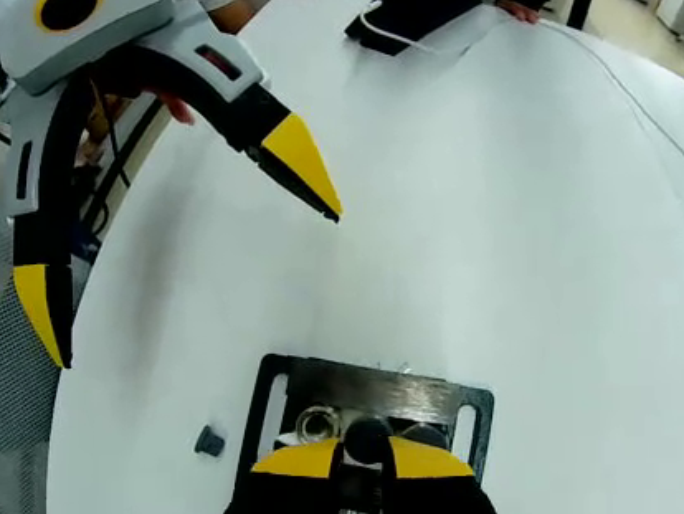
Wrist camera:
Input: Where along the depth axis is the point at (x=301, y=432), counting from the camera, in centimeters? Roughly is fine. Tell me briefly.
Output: Seen from the camera, the point at (x=301, y=432) lies at a depth of 14 centimeters.
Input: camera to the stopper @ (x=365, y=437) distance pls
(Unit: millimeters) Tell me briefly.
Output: The camera sees the stopper @ (x=365, y=437) at a depth of 118 millimeters.
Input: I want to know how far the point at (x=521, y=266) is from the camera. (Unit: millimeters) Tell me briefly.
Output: The range from the camera to the point at (x=521, y=266) is 207 millimeters.
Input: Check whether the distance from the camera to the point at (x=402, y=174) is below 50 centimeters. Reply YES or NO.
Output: YES
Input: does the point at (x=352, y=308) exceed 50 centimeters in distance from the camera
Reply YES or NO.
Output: NO
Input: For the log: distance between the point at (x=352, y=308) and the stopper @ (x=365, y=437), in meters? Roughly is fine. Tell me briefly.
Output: Straight-line distance, the point at (x=352, y=308) to the stopper @ (x=365, y=437): 0.10 meters.
